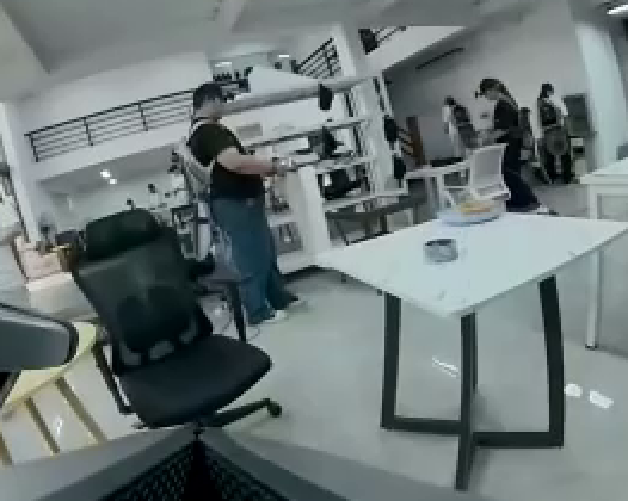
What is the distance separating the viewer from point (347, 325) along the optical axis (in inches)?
94.43

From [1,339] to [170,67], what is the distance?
5.427 m

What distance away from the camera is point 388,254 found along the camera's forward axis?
116.7 cm

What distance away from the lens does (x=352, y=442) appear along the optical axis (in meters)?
1.366

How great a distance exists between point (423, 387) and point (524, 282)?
1.036 meters

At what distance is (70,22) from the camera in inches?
92.26

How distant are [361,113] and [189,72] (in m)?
2.510

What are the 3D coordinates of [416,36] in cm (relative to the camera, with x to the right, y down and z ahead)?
(178.3, -335.7, 548.4)

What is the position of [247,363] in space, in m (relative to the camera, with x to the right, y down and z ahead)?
(-0.227, 0.409, 1.250)

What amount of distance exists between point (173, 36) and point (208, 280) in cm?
259.4

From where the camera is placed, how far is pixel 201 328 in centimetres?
157.1

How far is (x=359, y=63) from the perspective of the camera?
4046 mm

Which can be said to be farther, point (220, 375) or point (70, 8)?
point (70, 8)

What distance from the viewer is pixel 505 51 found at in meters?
5.008

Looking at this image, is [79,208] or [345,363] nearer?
[345,363]

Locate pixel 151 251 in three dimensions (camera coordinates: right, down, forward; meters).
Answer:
(-0.705, 0.004, 1.469)

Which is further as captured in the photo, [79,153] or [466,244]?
[79,153]

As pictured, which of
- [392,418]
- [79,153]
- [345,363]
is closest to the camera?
[392,418]

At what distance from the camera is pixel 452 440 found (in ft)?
4.230

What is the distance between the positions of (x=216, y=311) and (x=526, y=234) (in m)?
2.609

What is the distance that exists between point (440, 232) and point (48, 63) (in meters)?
3.750

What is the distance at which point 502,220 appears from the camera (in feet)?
4.161

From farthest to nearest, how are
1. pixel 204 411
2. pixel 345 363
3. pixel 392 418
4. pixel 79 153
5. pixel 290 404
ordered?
1. pixel 79 153
2. pixel 345 363
3. pixel 290 404
4. pixel 392 418
5. pixel 204 411
